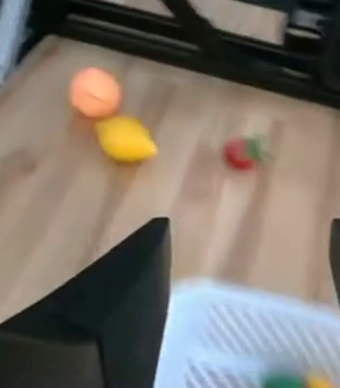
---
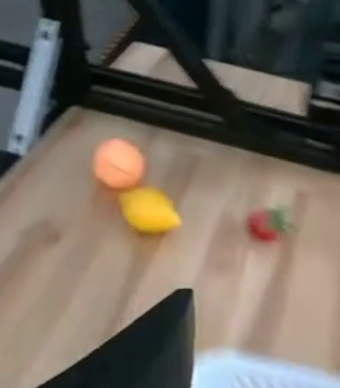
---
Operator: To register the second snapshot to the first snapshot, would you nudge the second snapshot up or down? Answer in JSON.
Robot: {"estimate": "up"}
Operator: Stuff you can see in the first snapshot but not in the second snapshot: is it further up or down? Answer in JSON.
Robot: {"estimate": "down"}
